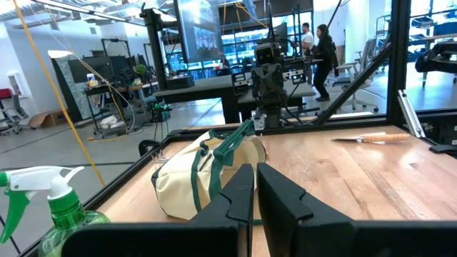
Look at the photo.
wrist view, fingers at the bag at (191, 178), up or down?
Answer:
down
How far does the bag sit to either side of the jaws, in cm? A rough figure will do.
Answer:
left by 7 cm
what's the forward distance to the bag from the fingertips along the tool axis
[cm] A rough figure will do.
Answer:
about 20 cm
